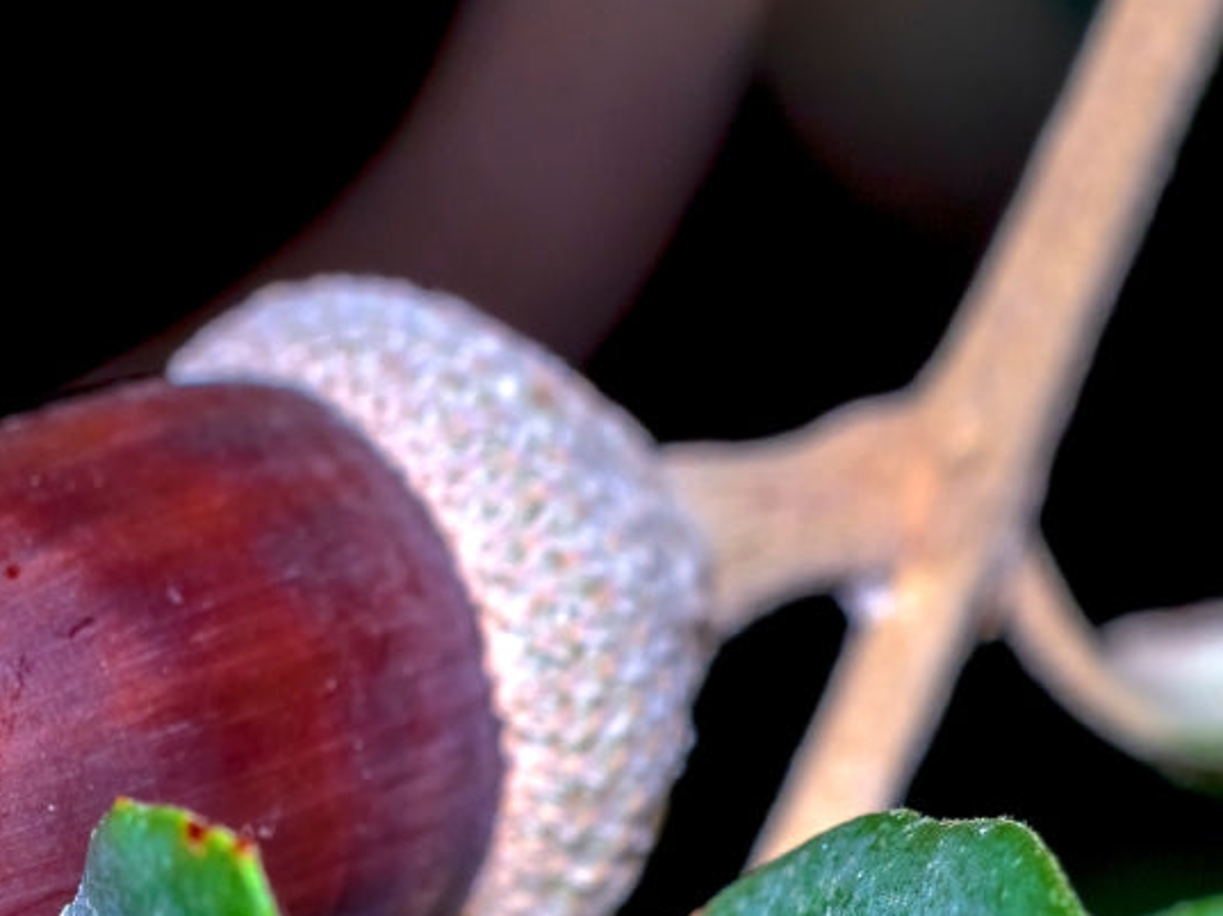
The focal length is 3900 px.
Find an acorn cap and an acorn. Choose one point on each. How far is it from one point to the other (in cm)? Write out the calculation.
Acorn cap: pixel (527, 582), depth ≈ 8.4 cm
Acorn: pixel (39, 682), depth ≈ 7.2 cm
Difference in the image plane ≈ 1.1 cm
Depth difference = 8.4 − 7.2 = 1.2 cm
Total distance = √(difference in the image plane² + depth difference²) = √(1.1² + 1.2²) = 1.6 cm
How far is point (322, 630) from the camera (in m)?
0.078
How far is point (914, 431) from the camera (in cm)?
9.6
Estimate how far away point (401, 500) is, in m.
0.084
